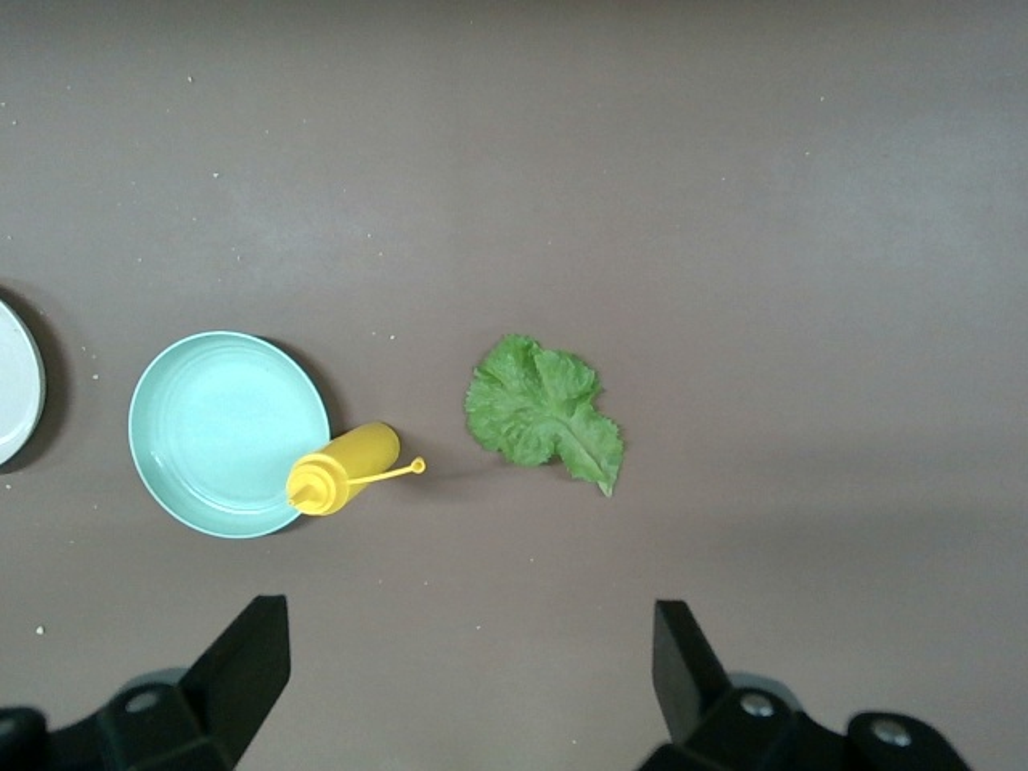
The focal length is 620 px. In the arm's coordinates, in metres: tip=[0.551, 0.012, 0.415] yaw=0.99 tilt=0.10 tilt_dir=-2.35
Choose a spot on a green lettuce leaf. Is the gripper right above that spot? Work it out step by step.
Green lettuce leaf: pixel (530, 410)
Going straight down, the gripper lands at: (544, 410)
Offset right in the image ≈ -0.013 m
Offset up in the image ≈ 0.000 m
Image right, in the arm's axes = (cos(yaw), sin(yaw)) = (cos(0.99), sin(0.99)) = (0.549, 0.836)
Image up, in the arm's axes = (-sin(yaw), cos(yaw)) = (-0.836, 0.549)
Move = offset right × image right + offset up × image up = -0.013 × (0.549, 0.836) + 0.000 × (-0.836, 0.549) = (-0.007, -0.011) m
Target = tip + move = (0.551, 0.012) + (-0.007, -0.011) = (0.544, 0.001) m
Distance to move = √((-0.007)² + (-0.011)²) = 0.013 m
Lined up (within 0.02 m)? 0.013 < 0.02, so yes
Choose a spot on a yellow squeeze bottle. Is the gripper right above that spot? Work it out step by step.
Yellow squeeze bottle: pixel (326, 477)
Going straight down, the gripper lands at: (544, 410)
Offset right in the image ≈ -0.151 m
Offset up in the image ≈ -0.029 m
Image right, in the arm's axes = (cos(yaw), sin(yaw)) = (cos(0.99), sin(0.99)) = (0.549, 0.836)
Image up, in the arm's axes = (-sin(yaw), cos(yaw)) = (-0.836, 0.549)
Move = offset right × image right + offset up × image up = -0.151 × (0.549, 0.836) + (-0.029) × (-0.836, 0.549) = (-0.059, -0.142) m
Target = tip + move = (0.551, 0.012) + (-0.059, -0.142) = (0.492, -0.130) m
Distance to move = √((-0.059)² + (-0.142)²) = 0.154 m
Lined up (within 0.02 m)? 0.154 ≥ 0.02, so no
